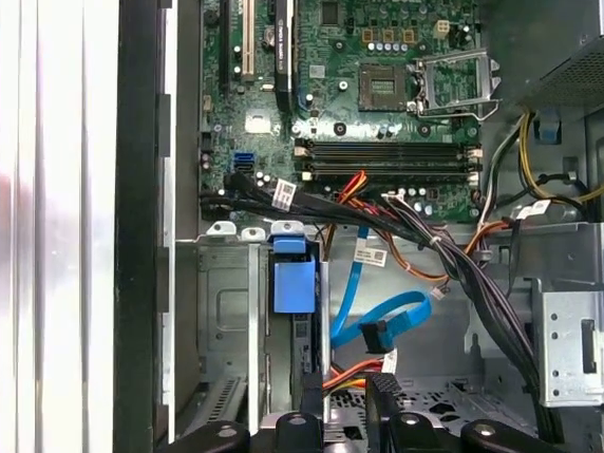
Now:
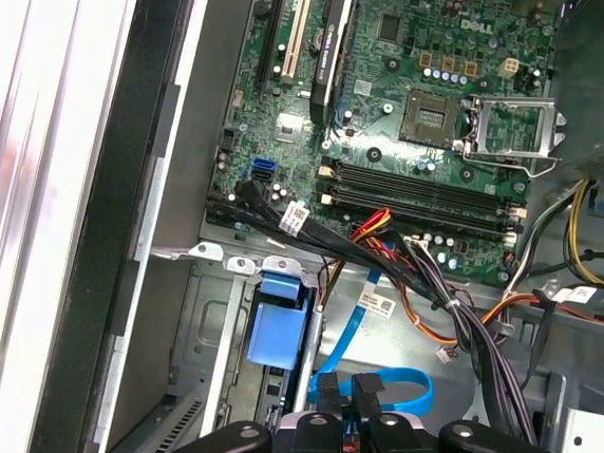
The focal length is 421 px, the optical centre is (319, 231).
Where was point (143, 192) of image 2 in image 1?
[159, 189]
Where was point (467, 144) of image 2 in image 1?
[419, 103]
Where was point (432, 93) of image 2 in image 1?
[379, 64]
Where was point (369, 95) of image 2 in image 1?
[324, 77]
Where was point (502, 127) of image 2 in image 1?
[446, 82]
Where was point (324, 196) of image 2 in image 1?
[304, 174]
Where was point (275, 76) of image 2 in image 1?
[236, 76]
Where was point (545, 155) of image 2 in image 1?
[488, 99]
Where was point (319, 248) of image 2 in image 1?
[311, 217]
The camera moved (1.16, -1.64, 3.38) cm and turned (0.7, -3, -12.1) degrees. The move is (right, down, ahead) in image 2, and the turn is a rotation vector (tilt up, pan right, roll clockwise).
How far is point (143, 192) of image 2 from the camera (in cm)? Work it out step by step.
Same point in image 1: (159, 189)
Lens distortion: small
Without the rotation = (159, 189) rotated by (-0.7, 3, 12.1) degrees = (195, 165)
Shift in x = 195 − 143 = 52 px
Pixels from centre = 195 − 319 = -124 px
Depth = (focal length × move right − pixels from centre × move ahead) / shift = (421 × 1.16 − (-124) × 3.38) / 52 = (488.36 − (-419.12)) / 52 = 907.48 / 52 = 17.5 cm
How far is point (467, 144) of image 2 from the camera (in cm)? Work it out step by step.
Same point in image 1: (419, 103)
Lens distortion: small
Without the rotation = (419, 103) rotated by (-0.7, 3, 12.1) degrees = (467, 133)
Shift in y = 133 − 144 = -11 px
Pixels from centre = 133 − 231 = -98 px
Depth = (focal length × move down − pixels from centre × move ahead) / shift = (421 × (-1.64) − (-98) × 3.38) / (-11) = (-690.44 − (-331.24)) / (-11) = -359.2 / (-11) = 32.7 cm
